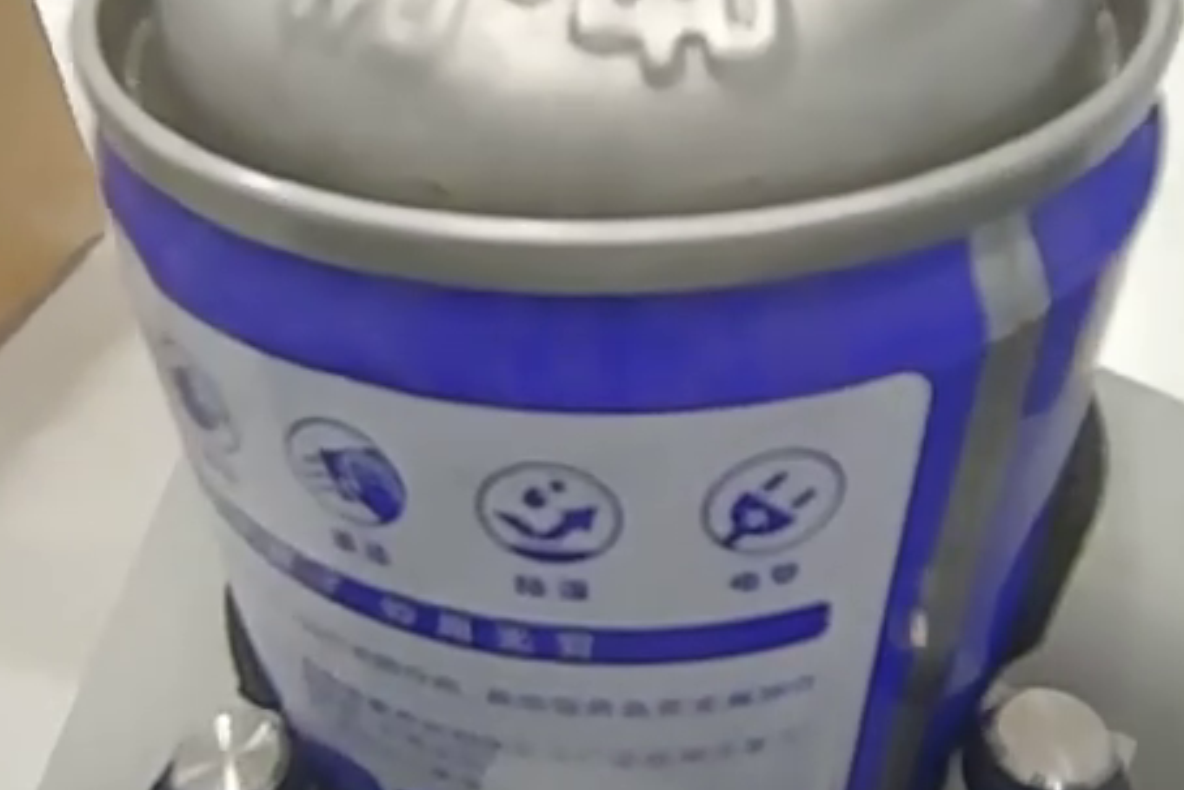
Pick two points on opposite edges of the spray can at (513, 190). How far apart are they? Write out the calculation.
True size ≈ 5.5 cm
Edges: (108, 190), (1148, 190)
Apparent size = 1148 - 108 = 1040 px
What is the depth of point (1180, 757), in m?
0.088
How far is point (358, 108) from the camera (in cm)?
5.9
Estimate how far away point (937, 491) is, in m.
0.068
